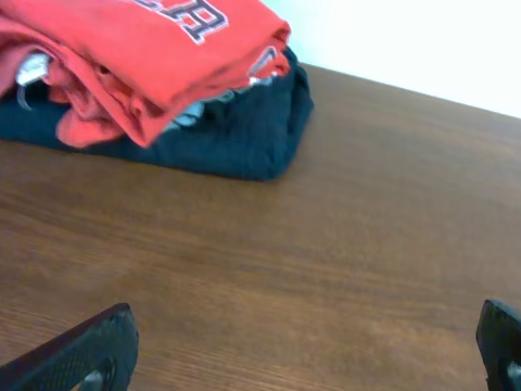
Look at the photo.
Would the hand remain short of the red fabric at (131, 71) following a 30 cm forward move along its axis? No.
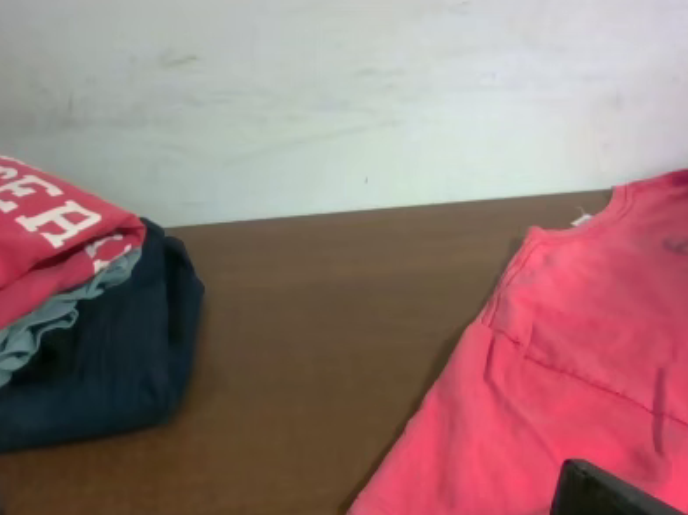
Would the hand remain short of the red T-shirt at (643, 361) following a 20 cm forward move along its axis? Yes.
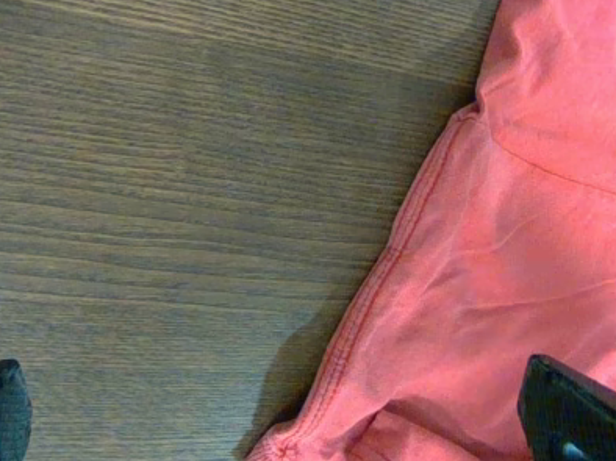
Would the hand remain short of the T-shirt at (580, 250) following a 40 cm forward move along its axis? No.
